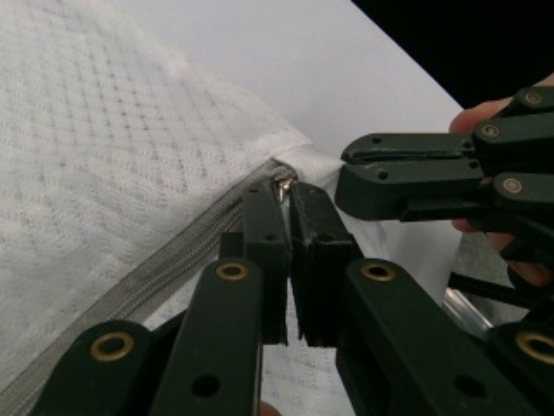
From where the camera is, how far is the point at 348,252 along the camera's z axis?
79 millimetres

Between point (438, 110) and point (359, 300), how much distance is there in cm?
29.5

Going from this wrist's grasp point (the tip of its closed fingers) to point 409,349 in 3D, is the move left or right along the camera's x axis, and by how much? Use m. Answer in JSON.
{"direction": "right", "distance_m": 0.019}

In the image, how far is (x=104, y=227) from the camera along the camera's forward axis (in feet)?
0.353

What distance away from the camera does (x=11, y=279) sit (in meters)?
0.100

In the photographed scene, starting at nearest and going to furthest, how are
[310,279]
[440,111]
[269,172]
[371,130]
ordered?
1. [310,279]
2. [269,172]
3. [371,130]
4. [440,111]

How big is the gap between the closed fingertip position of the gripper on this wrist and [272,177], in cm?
1.2

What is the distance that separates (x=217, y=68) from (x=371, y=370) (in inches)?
7.08

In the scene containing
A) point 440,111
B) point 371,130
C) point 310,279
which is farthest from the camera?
point 440,111

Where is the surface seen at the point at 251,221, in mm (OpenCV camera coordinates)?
(-6, 3, 91)

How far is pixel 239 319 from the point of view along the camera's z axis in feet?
0.197

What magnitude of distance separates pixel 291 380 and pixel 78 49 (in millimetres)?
170

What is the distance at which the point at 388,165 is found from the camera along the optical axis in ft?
0.405

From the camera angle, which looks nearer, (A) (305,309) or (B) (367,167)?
(A) (305,309)

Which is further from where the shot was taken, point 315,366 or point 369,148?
point 315,366

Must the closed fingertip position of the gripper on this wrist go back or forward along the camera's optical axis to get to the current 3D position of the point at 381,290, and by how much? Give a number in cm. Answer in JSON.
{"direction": "back", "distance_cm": 4.4}

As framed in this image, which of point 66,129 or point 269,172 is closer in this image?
point 269,172

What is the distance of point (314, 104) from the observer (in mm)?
237

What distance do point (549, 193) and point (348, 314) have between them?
0.263ft

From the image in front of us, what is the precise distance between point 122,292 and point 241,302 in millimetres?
59

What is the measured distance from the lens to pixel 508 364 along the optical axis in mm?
59

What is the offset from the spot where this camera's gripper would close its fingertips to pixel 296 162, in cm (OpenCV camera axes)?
(0.6, -1.6, 0.2)

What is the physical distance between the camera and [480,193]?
124 mm

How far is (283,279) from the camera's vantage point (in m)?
0.082

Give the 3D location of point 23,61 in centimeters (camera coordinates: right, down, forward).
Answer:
(-10.4, -6.0, 14.5)

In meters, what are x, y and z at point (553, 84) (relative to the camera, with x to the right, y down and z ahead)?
(0.105, -0.047, 0.152)

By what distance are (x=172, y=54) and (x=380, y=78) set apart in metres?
0.172
